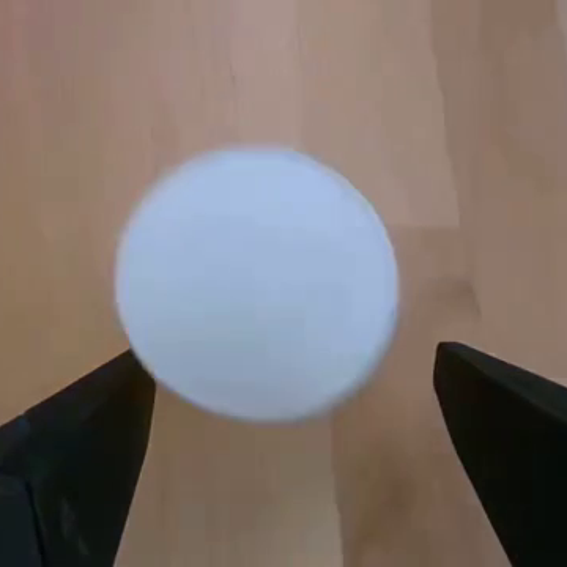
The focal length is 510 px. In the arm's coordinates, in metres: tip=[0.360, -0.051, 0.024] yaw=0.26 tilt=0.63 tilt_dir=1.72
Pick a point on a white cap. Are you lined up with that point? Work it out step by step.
White cap: pixel (255, 284)
Going straight down, the gripper lands at: (301, 367)
Error right in the picture ≈ -0.013 m
Error up in the picture ≈ 0.010 m
Picture right, in the arm's axes = (cos(yaw), sin(yaw)) = (cos(0.26), sin(0.26)) = (0.966, 0.257)
Picture up, in the arm's axes = (-sin(yaw), cos(yaw)) = (-0.257, 0.966)
Move = error right × picture right + error up × picture up = -0.013 × (0.966, 0.257) + 0.010 × (-0.257, 0.966) = (-0.015, 0.006) m
New position = tip + move = (0.360, -0.051) + (-0.015, 0.006) = (0.345, -0.045) m
Distance to move = √((-0.015)² + 0.006²) = 0.016 m
Lined up (within 0.02 m)? 0.016 < 0.02, so yes
